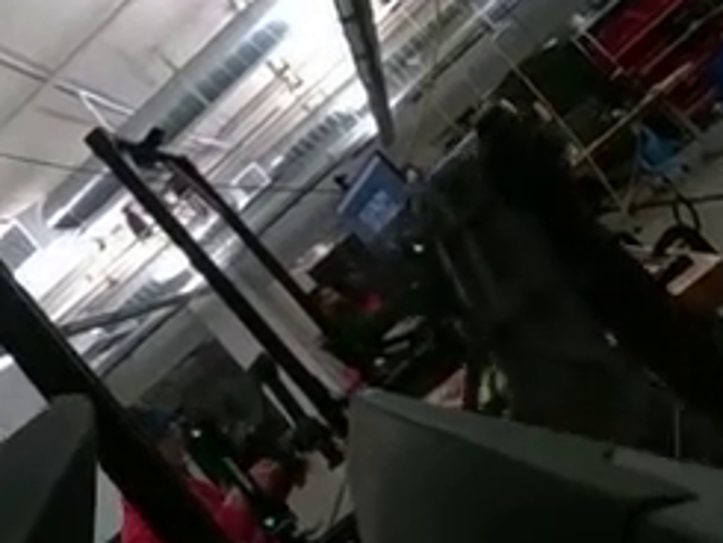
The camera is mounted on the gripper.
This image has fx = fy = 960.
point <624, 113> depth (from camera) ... 574.2 cm.
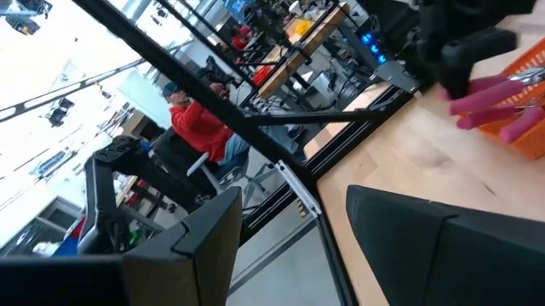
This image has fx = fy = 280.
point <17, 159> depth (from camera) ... 420.1 cm.
